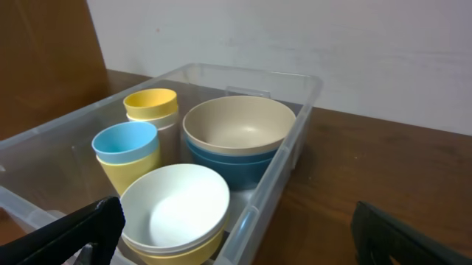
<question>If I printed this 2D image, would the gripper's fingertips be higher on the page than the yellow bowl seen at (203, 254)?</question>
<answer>Yes.</answer>
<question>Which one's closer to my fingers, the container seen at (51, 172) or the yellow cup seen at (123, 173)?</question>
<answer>The yellow cup.</answer>
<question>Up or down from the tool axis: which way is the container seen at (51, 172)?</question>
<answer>Down.</answer>
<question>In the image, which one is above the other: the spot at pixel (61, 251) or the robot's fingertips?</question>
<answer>The robot's fingertips.</answer>
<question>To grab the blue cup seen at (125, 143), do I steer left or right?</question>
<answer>Left.</answer>
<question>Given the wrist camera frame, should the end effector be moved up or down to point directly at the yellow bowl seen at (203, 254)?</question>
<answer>Down.</answer>
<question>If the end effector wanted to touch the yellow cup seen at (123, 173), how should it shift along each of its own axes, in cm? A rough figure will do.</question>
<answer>13 cm left, then 9 cm down, then 17 cm forward.</answer>
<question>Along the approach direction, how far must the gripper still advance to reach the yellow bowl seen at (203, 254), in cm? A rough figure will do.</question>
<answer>9 cm.</answer>
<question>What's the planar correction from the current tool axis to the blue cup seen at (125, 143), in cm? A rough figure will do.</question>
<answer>15 cm left, then 8 cm down.</answer>
